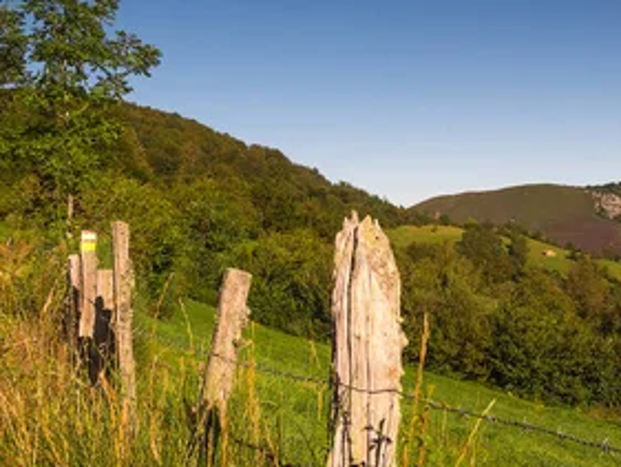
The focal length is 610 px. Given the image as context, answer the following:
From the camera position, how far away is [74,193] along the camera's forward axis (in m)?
11.7

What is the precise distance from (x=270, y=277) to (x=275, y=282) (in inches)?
77.9

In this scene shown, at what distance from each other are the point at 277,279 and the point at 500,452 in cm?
2830

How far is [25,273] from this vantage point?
1139 cm

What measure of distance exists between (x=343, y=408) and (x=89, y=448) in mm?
1888

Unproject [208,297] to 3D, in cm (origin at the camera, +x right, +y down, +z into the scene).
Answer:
(-532, 353, 3573)

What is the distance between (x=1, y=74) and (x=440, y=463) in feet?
37.0

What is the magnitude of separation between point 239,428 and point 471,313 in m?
38.1

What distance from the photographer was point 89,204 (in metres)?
12.0

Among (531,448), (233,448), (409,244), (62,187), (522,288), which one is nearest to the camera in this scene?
(233,448)

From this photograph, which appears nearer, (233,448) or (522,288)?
(233,448)

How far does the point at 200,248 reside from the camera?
38210 millimetres

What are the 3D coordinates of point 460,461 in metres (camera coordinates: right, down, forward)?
(0.63, 0.93, 2.46)

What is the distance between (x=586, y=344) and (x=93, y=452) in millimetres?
37226

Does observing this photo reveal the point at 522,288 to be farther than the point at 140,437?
Yes

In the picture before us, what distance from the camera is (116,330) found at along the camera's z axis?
5.65 metres

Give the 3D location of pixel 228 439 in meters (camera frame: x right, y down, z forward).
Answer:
(-0.35, 0.95, 2.97)

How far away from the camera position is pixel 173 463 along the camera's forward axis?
3.32 m

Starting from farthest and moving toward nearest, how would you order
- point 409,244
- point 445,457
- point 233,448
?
point 409,244 → point 233,448 → point 445,457

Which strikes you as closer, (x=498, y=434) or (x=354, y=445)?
(x=354, y=445)

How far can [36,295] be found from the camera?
965 centimetres

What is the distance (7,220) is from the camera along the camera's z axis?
11767mm

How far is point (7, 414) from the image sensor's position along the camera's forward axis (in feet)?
12.4
